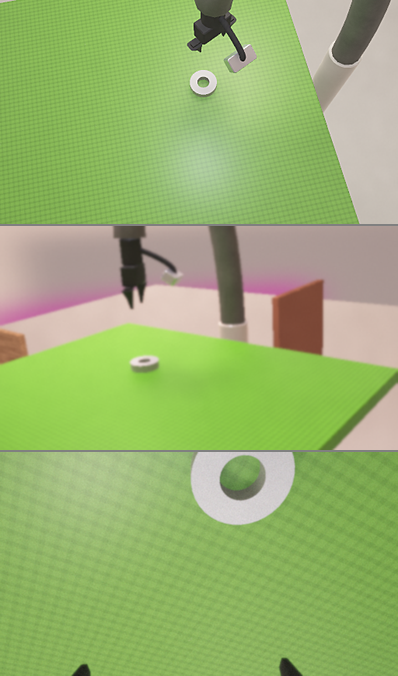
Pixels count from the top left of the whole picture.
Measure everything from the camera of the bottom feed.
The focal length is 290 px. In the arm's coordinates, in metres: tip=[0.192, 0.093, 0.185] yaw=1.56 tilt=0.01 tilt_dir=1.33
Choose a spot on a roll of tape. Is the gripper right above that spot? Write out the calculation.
Roll of tape: pixel (247, 498)
Where the gripper would land: (183, 495)
Gap right in the picture ≈ 0.046 m
Gap up in the picture ≈ 0.004 m
Picture right, in the arm's axes = (cos(yaw), sin(yaw)) = (cos(1.56), sin(1.56)) = (0.011, 1.000)
Picture up, in the arm's axes = (-sin(yaw), cos(yaw)) = (-1.000, 0.011)
Move = gap right × picture right + gap up × picture up = 0.046 × (0.011, 1.000) + 0.004 × (-1.000, 0.011) = (-0.003, 0.046) m
New position = tip + move = (0.192, 0.093) + (-0.003, 0.046) = (0.189, 0.139) m
Length of the move = √((-0.003)² + 0.046²) = 0.046 m
Lined up (within 0.02 m)? 0.046 ≥ 0.02, so no
